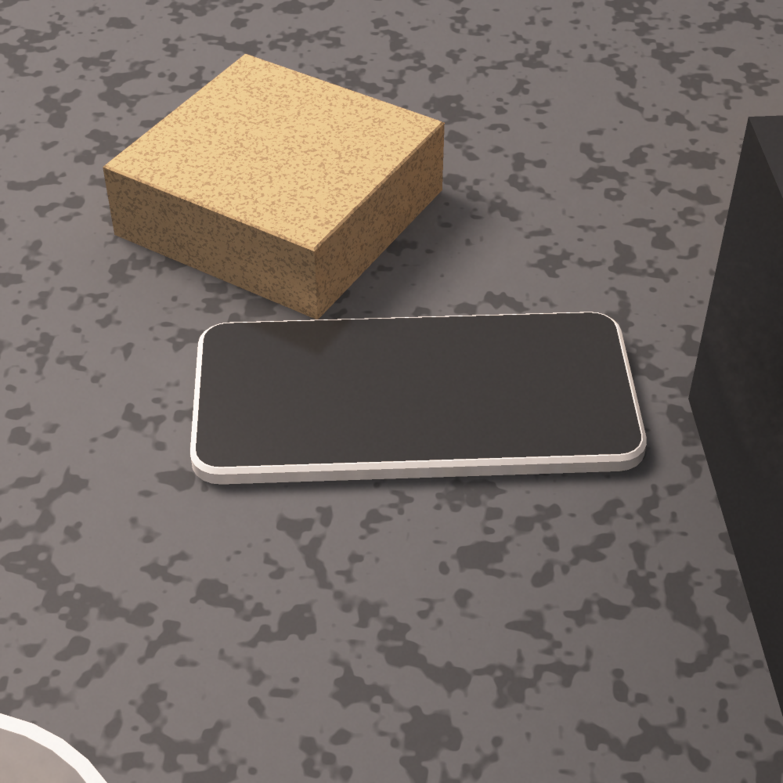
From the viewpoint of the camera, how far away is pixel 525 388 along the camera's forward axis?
0.502 metres

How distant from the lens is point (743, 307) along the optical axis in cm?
43.8

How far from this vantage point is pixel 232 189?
0.539 meters

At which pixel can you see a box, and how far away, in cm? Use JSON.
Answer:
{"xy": [277, 182], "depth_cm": 54.2}

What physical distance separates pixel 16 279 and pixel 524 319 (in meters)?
0.198

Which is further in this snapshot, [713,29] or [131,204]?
[713,29]

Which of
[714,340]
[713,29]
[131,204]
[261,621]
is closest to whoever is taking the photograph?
[261,621]

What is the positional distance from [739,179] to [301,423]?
16.6cm

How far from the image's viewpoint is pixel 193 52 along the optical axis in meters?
0.672

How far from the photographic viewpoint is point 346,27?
2.256 feet

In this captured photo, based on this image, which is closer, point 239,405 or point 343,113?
point 239,405

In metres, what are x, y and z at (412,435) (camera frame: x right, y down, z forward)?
(0.007, 0.015, 0.486)

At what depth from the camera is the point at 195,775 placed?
40.4 centimetres

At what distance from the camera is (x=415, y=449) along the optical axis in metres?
0.481

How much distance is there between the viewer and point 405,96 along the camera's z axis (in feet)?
2.119

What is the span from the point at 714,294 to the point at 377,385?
0.120 metres

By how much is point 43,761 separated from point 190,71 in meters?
0.434

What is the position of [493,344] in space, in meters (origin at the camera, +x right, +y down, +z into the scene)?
(0.037, -0.017, 0.518)
